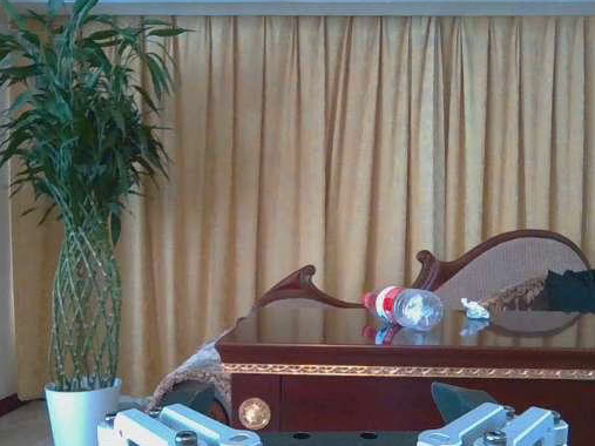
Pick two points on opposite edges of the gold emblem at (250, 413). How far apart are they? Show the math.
Real size: about 4.3 cm
Edges: (238, 413), (270, 413)
Size in the image = 270 - 238 = 32 px
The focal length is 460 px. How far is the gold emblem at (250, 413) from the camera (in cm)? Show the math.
Depth = focal length * real size / size in the image = 460 * 4.3 / 32 = 61.8 cm
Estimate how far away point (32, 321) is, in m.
2.70
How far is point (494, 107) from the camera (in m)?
2.68
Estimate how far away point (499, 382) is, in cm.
60.8
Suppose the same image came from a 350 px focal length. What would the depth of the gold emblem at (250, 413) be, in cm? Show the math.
Depth = focal length * real size / size in the image = 350 * 4.3 / 32 = 47.0 cm
